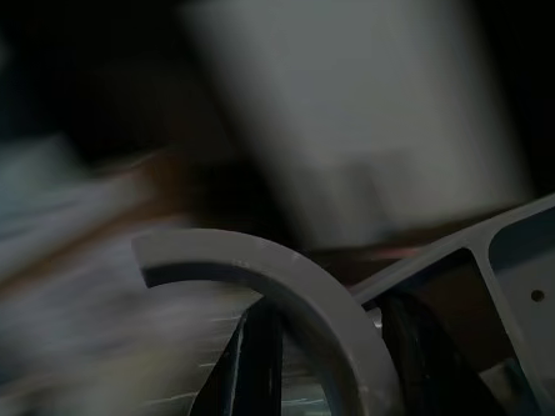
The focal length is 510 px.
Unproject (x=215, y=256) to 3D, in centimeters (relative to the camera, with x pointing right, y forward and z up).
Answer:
(-1.0, 8.7, -0.8)

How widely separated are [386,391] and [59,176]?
860 millimetres

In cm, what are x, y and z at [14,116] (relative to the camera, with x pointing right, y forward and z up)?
(-44.9, 88.8, 15.5)

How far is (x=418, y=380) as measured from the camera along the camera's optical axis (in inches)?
2.87

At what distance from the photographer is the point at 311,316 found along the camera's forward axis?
0.08 metres

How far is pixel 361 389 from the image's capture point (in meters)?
0.08

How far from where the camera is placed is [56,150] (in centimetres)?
88.0

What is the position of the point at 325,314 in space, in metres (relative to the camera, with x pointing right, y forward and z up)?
(0.008, 0.082, -0.017)

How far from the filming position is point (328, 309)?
8.2cm

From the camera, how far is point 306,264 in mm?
87

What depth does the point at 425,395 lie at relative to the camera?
0.232 feet

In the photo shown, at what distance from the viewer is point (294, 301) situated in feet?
0.28

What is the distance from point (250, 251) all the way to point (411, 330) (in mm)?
30

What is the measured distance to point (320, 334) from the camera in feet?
0.27
